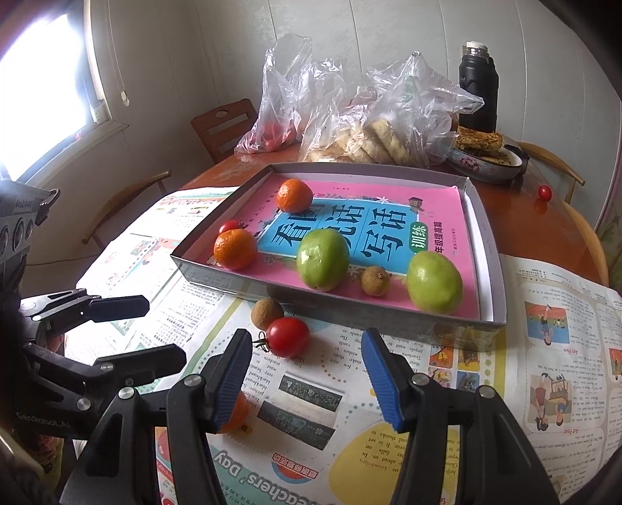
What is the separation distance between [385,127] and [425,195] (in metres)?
0.121

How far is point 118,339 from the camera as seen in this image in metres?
0.198

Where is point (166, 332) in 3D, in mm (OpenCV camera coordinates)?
(-139, 60, 199)

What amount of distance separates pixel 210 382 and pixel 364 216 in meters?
0.234

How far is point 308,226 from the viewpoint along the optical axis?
0.266 meters

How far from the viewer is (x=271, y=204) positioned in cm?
31.6

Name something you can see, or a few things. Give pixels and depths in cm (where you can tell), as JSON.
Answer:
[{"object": "pink book", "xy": [446, 209], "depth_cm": 24.6}, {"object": "newspaper", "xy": [248, 476]}, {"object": "loose tomato", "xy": [287, 336], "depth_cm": 15.7}, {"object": "box", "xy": [408, 310], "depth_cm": 13.8}]

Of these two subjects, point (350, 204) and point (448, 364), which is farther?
point (350, 204)

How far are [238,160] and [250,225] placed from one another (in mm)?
365

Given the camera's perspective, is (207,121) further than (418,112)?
Yes

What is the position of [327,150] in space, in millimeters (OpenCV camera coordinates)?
(30, -187, 333)

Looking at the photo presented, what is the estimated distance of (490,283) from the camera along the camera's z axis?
15.6cm

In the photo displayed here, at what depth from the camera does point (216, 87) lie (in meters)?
1.015

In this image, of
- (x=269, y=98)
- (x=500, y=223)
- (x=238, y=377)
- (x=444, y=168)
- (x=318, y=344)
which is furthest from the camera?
(x=269, y=98)

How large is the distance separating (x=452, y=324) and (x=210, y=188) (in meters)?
0.472

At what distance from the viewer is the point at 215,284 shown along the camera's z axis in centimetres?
21.5

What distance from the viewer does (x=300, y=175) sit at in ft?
1.149

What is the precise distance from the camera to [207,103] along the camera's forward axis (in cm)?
102.6
